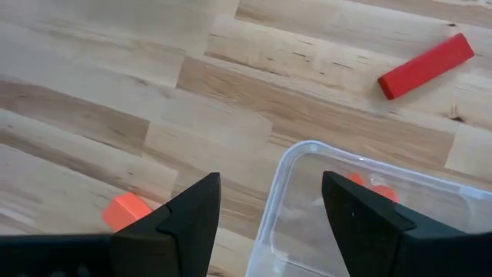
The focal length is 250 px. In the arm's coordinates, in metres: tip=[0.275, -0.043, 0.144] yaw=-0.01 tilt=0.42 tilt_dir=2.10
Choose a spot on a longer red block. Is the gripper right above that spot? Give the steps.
Longer red block: pixel (448, 55)
Going straight down, the gripper lands at: (294, 156)
Gap right in the image ≈ 0.139 m
Gap up in the image ≈ 0.095 m
Image right, in the arm's axes = (cos(yaw), sin(yaw)) = (cos(-0.01), sin(-0.01)) = (1.000, -0.010)
Image up, in the arm's axes = (-sin(yaw), cos(yaw)) = (0.010, 1.000)
Move = gap right × image right + gap up × image up = 0.139 × (1.000, -0.010) + 0.095 × (0.010, 1.000) = (0.140, 0.094) m
Goal = tip + move = (0.275, -0.043) + (0.140, 0.094) = (0.415, 0.051) m
Distance to move = √(0.140² + 0.094²) = 0.169 m
Lined up (within 0.02 m)? 0.169 ≥ 0.02, so no
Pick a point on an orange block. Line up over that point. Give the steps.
Orange block: pixel (127, 208)
Going straight down, the gripper lands at: (294, 156)
Gap right in the image ≈ -0.172 m
Gap up in the image ≈ -0.057 m
Image right, in the arm's axes = (cos(yaw), sin(yaw)) = (cos(-0.01), sin(-0.01)) = (1.000, -0.010)
Image up, in the arm's axes = (-sin(yaw), cos(yaw)) = (0.010, 1.000)
Move = gap right × image right + gap up × image up = -0.172 × (1.000, -0.010) + (-0.057) × (0.010, 1.000) = (-0.173, -0.055) m
Goal = tip + move = (0.275, -0.043) + (-0.173, -0.055) = (0.102, -0.098) m
Distance to move = √((-0.173)² + (-0.055)²) = 0.182 m
Lined up already (within 0.02 m)? 0.182 ≥ 0.02, so no
